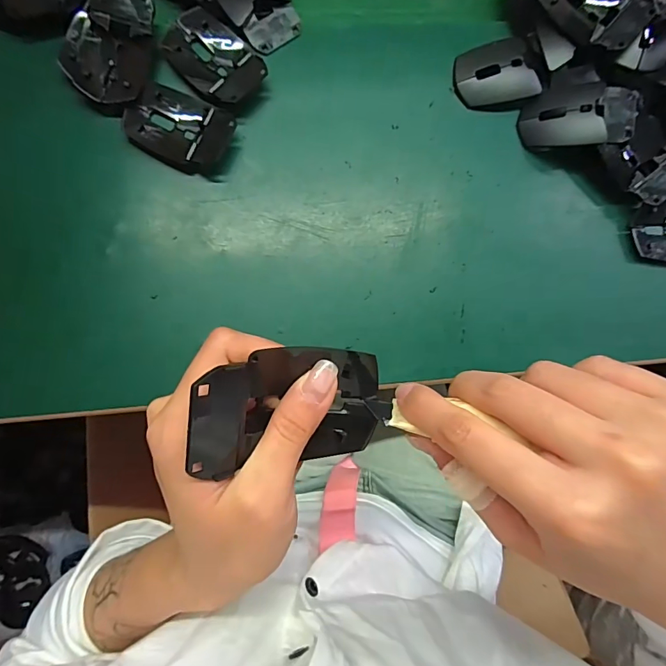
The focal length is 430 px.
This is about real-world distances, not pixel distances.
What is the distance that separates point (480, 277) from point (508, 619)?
26.2 cm

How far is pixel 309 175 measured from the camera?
0.344m

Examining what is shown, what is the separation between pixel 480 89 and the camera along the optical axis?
353 mm

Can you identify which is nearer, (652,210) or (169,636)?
(169,636)

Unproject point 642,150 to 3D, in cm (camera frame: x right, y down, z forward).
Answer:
(25.7, -15.1, 36.0)

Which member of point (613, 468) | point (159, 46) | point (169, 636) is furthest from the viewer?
point (159, 46)

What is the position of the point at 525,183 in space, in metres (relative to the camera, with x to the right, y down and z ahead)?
(0.160, -0.124, 0.361)

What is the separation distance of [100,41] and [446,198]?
29.0 centimetres

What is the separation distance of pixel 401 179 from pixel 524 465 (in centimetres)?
26.9

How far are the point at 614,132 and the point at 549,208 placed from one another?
0.232ft

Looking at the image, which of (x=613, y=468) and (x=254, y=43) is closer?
(x=613, y=468)

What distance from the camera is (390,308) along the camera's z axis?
342mm

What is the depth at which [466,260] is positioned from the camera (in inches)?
13.84

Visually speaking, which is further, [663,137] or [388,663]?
[663,137]

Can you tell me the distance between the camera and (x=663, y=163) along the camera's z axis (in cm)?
34.7

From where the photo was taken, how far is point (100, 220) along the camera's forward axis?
322 mm

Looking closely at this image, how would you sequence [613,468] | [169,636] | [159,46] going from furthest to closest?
[159,46]
[169,636]
[613,468]

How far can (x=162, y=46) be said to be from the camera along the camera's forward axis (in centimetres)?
33.2

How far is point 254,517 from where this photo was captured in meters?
0.158

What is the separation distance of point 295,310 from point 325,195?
0.095m

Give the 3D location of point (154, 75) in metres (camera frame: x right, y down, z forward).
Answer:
(-0.136, -0.196, 0.331)

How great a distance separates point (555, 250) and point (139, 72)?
1.166ft

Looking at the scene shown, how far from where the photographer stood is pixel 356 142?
0.350 m
